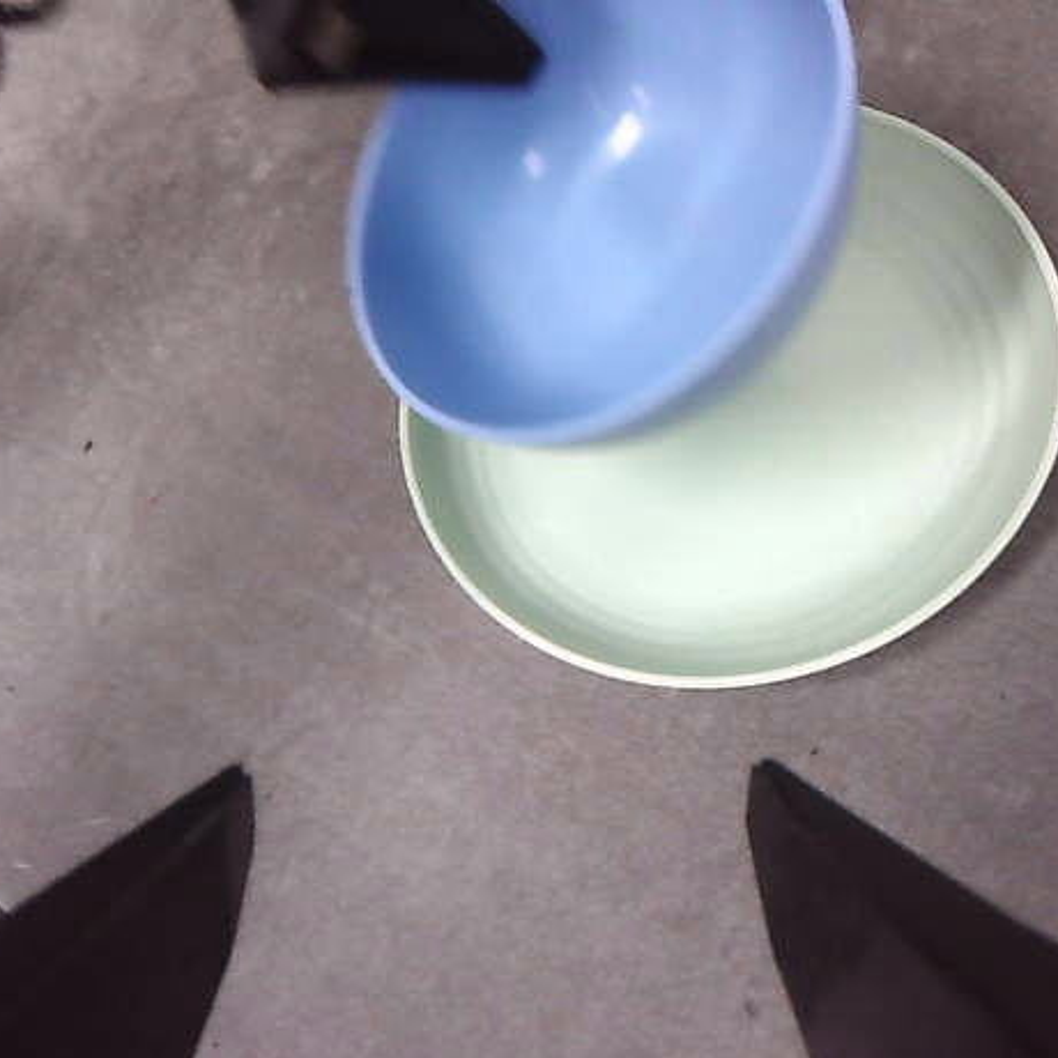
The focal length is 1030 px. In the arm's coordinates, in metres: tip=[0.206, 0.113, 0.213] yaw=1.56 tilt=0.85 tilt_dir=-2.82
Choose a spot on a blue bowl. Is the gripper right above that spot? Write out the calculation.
Blue bowl: at (606, 208)
Where the gripper would land: (728, 925)
Offset right in the picture ≈ -0.007 m
Offset up in the picture ≈ 0.178 m
Picture right, in the arm's axes = (cos(yaw), sin(yaw)) = (cos(1.56), sin(1.56)) = (0.011, 1.000)
Picture up, in the arm's axes = (-sin(yaw), cos(yaw)) = (-1.000, 0.011)
Move = offset right * picture right + offset up * picture up = -0.007 * (0.011, 1.000) + 0.178 * (-1.000, 0.011) = (-0.178, -0.005) m
New position = tip + move = (0.206, 0.113) + (-0.178, -0.005) = (0.028, 0.108) m
Length of the move = sqrt((-0.178)^2 + (-0.005)^2) = 0.178 m
Lined up (within 0.02 m)? 0.178 >= 0.02, so no
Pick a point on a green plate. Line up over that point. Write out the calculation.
Green plate: at (778, 504)
Where the gripper would land: (728, 925)
Offset right in the picture ≈ 0.026 m
Offset up in the picture ≈ 0.122 m
Picture right, in the arm's axes = (cos(yaw), sin(yaw)) = (cos(1.56), sin(1.56)) = (0.011, 1.000)
Picture up, in the arm's axes = (-sin(yaw), cos(yaw)) = (-1.000, 0.011)
Move = offset right * picture right + offset up * picture up = 0.026 * (0.011, 1.000) + 0.122 * (-1.000, 0.011) = (-0.122, 0.027) m
New position = tip + move = (0.206, 0.113) + (-0.122, 0.027) = (0.084, 0.140) m
Length of the move = sqrt((-0.122)^2 + 0.027^2) = 0.125 m
Lined up already (within 0.02 m)? 0.125 >= 0.02, so no
